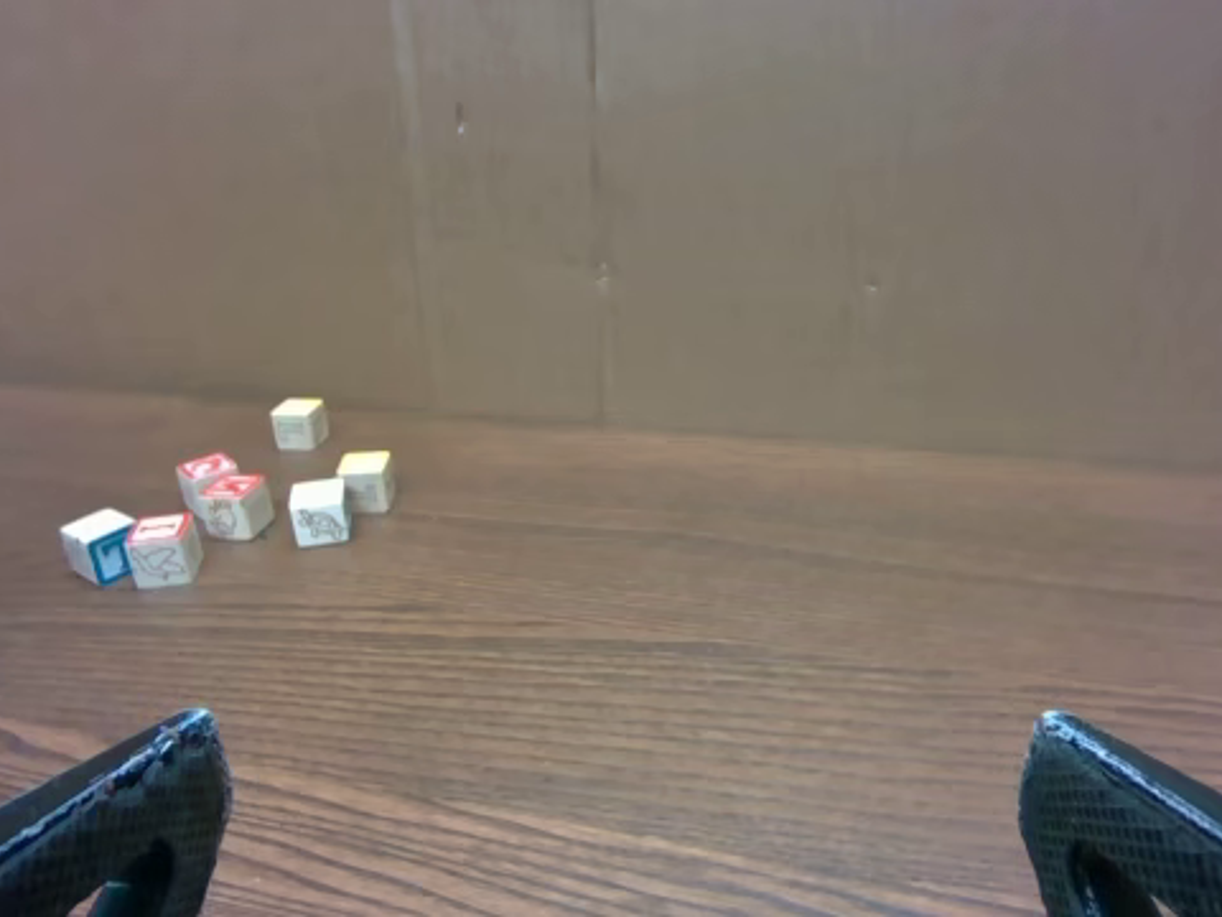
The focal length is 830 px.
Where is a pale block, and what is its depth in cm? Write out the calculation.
Pixel: (164, 543)
Opposite edges: (160, 518), (169, 584)
Span in the image = sqrt((169 - 160)**2 + (584 - 518)**2) = 67 px
True span ~ 3.7 cm
Depth = focal length * true span / span in the image = 830 * 3.7 / 67 = 45.8 cm
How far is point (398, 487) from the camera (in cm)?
56.5
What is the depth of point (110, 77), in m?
0.648
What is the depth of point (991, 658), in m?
0.390
